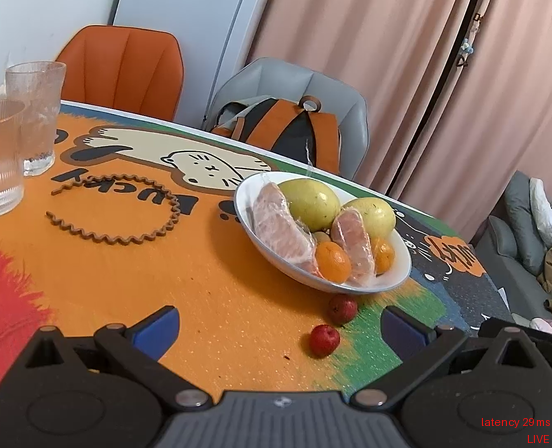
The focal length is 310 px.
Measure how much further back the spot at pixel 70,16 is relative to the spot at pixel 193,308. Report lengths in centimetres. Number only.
43.0

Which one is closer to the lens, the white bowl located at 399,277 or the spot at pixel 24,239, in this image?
spot at pixel 24,239

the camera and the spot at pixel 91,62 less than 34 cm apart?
no

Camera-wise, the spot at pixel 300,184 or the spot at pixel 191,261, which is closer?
spot at pixel 191,261

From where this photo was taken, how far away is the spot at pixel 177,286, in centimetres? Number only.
23.8

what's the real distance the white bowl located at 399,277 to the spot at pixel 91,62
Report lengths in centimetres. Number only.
109.0

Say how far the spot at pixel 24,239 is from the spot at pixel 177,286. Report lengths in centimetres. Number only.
15.4

